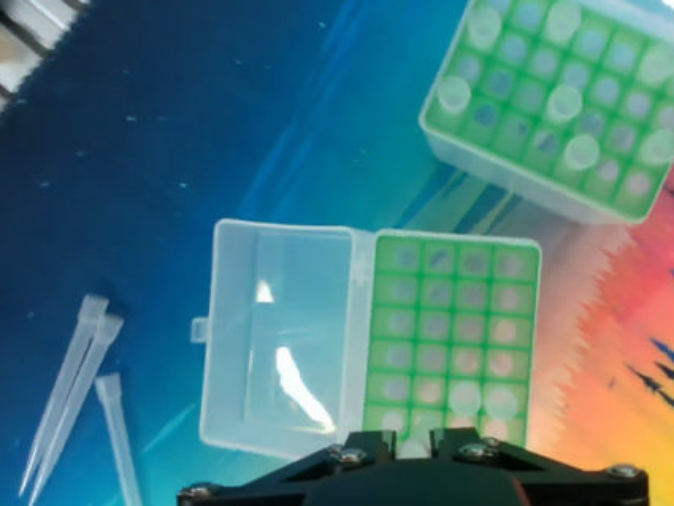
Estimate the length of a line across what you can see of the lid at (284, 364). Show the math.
Actual span: about 15.5 cm
Edges: (278, 455), (295, 227)
Apparent span = sqrt((295 - 278)^2 + (455 - 227)^2) = 229 px
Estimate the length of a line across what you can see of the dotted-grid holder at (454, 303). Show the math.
Actual span: about 8.2 cm
Edges: (371, 342), (532, 354)
Apparent span = sqrt((532 - 371)^2 + (354 - 342)^2) = 161 px
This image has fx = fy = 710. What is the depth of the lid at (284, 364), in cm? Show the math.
Depth = focal length * actual span / apparent span = 710 * 15.5 / 229 = 48.1 cm
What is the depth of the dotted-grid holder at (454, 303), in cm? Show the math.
Depth = focal length * actual span / apparent span = 710 * 8.2 / 161 = 36.2 cm
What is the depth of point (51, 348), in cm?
50.3
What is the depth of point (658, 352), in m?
0.494
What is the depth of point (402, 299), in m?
0.362
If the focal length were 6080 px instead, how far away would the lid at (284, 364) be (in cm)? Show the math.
Depth = focal length * actual span / apparent span = 6080 * 15.5 / 229 = 411.5 cm
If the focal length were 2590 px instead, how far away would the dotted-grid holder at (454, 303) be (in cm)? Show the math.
Depth = focal length * actual span / apparent span = 2590 * 8.2 / 161 = 131.9 cm
